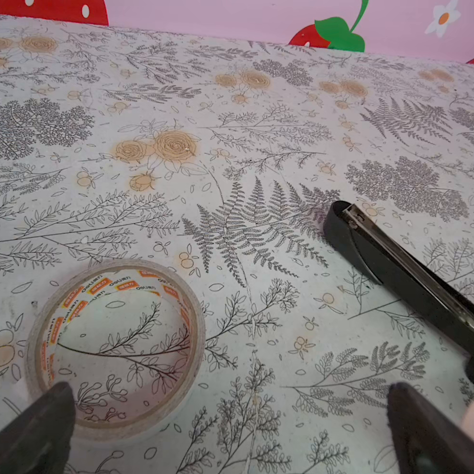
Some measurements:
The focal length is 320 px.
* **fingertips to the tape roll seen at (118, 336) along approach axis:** 8 cm.
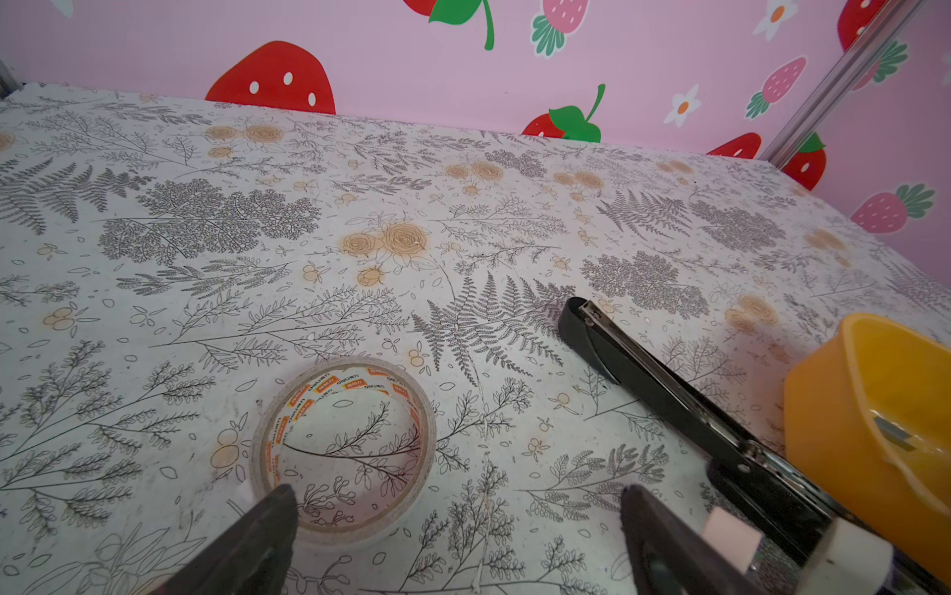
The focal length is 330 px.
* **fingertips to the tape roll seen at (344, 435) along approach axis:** 8 cm.
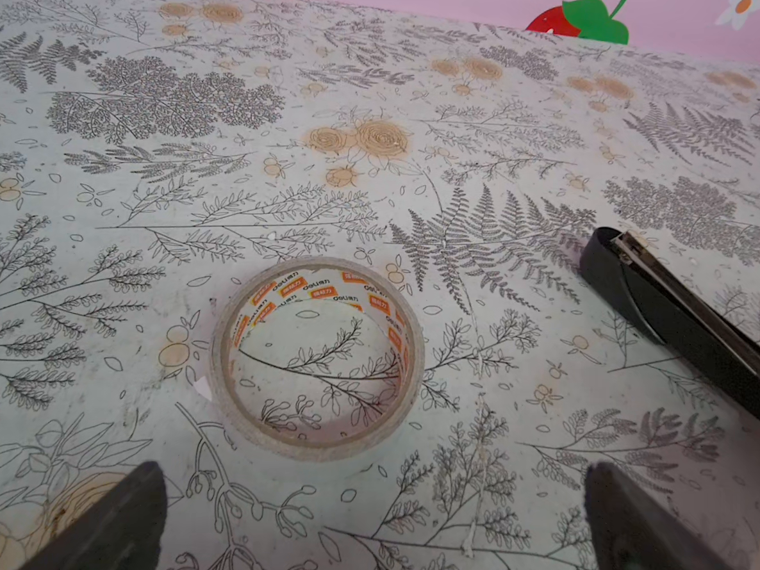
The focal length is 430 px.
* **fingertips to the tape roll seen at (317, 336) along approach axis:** 11 cm.
